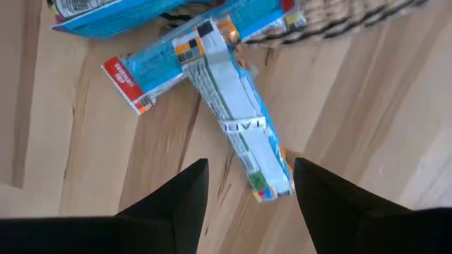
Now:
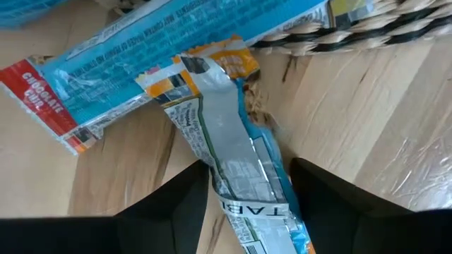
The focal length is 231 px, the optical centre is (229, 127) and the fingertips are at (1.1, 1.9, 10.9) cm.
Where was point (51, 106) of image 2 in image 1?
[128, 83]
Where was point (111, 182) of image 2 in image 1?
[158, 135]
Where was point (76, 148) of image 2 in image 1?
[140, 110]
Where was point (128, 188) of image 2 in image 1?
[170, 140]
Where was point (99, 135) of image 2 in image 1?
[154, 101]
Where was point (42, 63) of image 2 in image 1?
[127, 57]
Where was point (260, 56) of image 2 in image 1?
[250, 49]
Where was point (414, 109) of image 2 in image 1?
[347, 77]
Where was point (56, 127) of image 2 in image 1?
[130, 95]
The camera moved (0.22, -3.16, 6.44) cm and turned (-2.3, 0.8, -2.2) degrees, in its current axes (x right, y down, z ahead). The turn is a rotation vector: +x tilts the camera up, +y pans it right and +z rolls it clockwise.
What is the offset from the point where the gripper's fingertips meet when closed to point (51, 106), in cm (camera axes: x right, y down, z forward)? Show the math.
Match in image 1: (128, 83)
Lens distortion: small
With the camera's turn undone = (128, 83) rotated by (2.3, -0.8, 2.2) degrees = (125, 69)
Parallax in x = 125 - 51 = 74 px
Pixels from centre = 125 - 229 = -104 px
Depth = (focal length · move right - pixels from centre · move ahead) / parallax = (231 · 0.22 - (-104) · 6.44) / 74 = (50.82 - (-669.76)) / 74 = 720.58 / 74 = 9.7 cm
Right of the camera = (x - centre x) · depth / focal length = (51 - 229) · 9.7 / 231 = -7.5 cm
Down from the camera = (y - centre y) · depth / focal length = (106 - 127) · 9.7 / 231 = -0.9 cm
From the fingertips = (right, down, depth) - fingertips = (-7.5, -0.9, 9.7) - (1.1, 1.9, 10.9) = (-8.6, -2.8, -1.2) cm
Would the fingertips close on that exact spot? no
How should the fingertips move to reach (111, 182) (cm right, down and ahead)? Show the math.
Match in image 1: (158, 135)
Lens distortion: small
With the camera's turn undone = (158, 135) rotated by (2.3, -0.8, 2.2) degrees = (154, 123)
Parallax in y = 123 - 182 = -59 px
Pixels from centre = 123 - 127 = -4 px
Depth = (focal length · move down - pixels from centre · move ahead) / parallax = (231 · (-3.16) - (-4) · 6.44) / (-59) = (-729.96 - (-25.76)) / (-59) = -704.2 / (-59) = 11.9 cm
Right of the camera = (x - centre x) · depth / focal length = (111 - 229) · 11.9 / 231 = -6.1 cm
Down from the camera = (y - centre y) · depth / focal length = (182 - 127) · 11.9 / 231 = 2.8 cm
From the fingertips = (right, down, depth) - fingertips = (-6.1, 2.8, 11.9) - (1.1, 1.9, 10.9) = (-7.2, 0.9, 1.0) cm
Would the fingertips close on that exact spot? no
